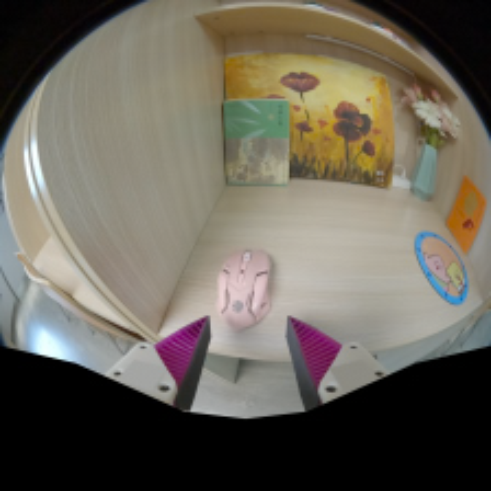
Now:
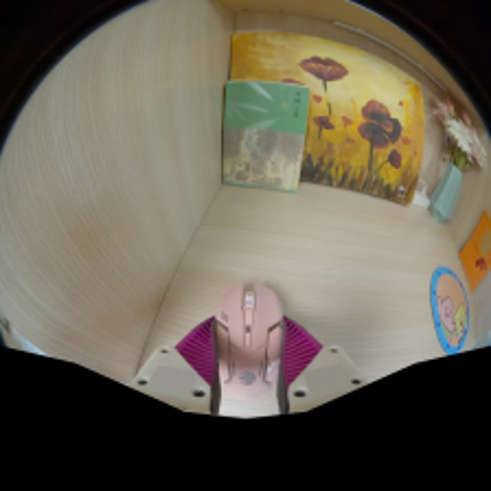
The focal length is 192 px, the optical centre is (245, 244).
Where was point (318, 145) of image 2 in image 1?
[302, 146]
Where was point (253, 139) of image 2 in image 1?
[248, 146]
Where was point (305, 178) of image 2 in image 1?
[294, 174]
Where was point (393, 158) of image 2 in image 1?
[367, 148]
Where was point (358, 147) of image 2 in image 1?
[335, 144]
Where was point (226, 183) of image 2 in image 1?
[230, 183]
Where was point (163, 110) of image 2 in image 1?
[185, 123]
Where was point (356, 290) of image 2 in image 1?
[341, 246]
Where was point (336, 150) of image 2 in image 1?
[316, 148]
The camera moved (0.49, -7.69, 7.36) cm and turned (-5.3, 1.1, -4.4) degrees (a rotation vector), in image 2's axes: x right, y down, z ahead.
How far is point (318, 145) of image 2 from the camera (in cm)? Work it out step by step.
Same point in image 1: (302, 146)
Lens distortion: too large to triangulate
Depth ≈ 35.6 cm
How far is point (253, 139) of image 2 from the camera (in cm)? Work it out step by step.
Same point in image 1: (248, 146)
Lens distortion: too large to triangulate
Depth ≈ 34.3 cm
